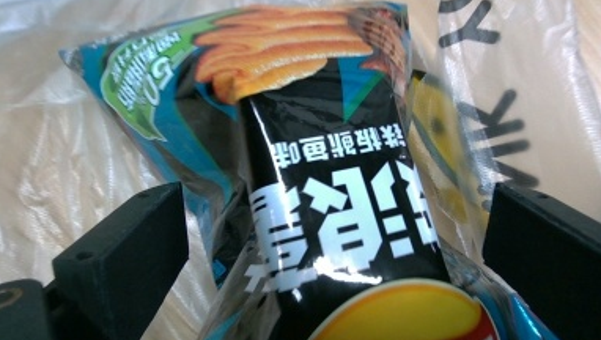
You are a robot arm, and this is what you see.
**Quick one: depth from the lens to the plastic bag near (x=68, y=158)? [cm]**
17.0

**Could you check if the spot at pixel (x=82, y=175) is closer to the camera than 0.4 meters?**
yes

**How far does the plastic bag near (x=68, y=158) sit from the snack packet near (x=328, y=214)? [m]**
0.153

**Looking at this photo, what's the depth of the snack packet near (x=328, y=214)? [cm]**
7.7

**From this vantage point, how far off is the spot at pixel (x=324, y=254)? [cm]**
7.4

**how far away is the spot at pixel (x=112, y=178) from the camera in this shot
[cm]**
17.2

